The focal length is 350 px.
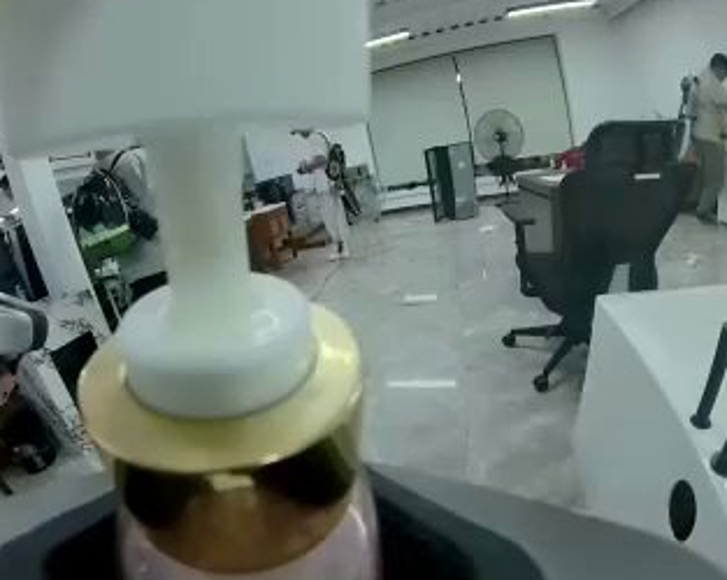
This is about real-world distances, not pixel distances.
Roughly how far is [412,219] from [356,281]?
2563 mm

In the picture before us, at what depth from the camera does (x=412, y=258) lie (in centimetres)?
359.9

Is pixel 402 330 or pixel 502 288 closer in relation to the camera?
pixel 402 330

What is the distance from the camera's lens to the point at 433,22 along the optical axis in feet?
15.083

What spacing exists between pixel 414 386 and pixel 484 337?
1.869ft

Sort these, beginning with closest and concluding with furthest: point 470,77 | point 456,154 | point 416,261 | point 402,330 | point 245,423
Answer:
1. point 245,423
2. point 402,330
3. point 416,261
4. point 456,154
5. point 470,77

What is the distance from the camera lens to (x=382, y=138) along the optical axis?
19.342ft

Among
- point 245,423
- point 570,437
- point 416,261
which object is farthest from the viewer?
point 416,261

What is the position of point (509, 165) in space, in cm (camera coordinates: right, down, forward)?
(236.3, -192.7, 553.8)

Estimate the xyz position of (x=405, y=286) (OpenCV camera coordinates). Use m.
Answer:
(0.343, -0.029, 2.960)

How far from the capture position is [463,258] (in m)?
3.395

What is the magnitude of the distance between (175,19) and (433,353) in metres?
2.006

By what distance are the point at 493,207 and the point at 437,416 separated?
4536 millimetres

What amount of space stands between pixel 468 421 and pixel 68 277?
234.6 centimetres

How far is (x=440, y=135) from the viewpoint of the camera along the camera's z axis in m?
5.768

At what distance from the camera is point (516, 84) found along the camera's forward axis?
528.8cm

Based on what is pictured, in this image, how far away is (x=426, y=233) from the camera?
14.749ft

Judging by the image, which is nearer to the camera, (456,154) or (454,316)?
(454,316)

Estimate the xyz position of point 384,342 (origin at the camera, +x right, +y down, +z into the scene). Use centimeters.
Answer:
(13.1, 31.3, 215.5)

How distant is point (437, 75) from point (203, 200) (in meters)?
6.531

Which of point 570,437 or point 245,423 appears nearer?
point 245,423

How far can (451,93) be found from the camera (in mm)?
5500

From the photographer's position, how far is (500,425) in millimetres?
1385
